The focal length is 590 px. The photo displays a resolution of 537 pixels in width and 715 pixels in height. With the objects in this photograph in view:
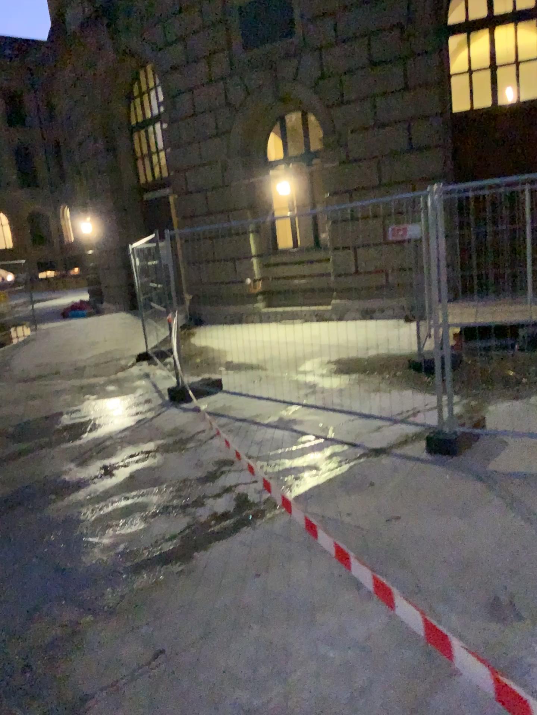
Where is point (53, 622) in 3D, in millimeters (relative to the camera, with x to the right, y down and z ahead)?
(-995, 1272, 2762)

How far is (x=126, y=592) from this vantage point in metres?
2.97

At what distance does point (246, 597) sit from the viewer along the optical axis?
2.83m

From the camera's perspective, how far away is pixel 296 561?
311 cm

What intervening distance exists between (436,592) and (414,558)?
286 mm

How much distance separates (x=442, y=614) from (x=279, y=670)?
0.75 metres

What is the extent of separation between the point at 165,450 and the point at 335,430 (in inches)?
56.7

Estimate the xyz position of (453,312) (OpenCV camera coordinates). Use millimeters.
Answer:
(1359, -270, 4344)

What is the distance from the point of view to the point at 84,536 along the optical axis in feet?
11.9

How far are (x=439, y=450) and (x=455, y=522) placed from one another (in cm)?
108

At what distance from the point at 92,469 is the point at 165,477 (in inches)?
27.2

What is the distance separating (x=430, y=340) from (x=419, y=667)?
2709 millimetres

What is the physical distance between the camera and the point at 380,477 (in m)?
4.05

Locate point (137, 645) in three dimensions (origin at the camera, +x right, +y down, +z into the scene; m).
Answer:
(-0.56, 1.28, 2.56)

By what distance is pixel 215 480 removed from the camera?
4293mm

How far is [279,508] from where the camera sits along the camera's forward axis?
12.4 feet

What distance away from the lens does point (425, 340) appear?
465 centimetres

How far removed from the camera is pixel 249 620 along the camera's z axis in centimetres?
266
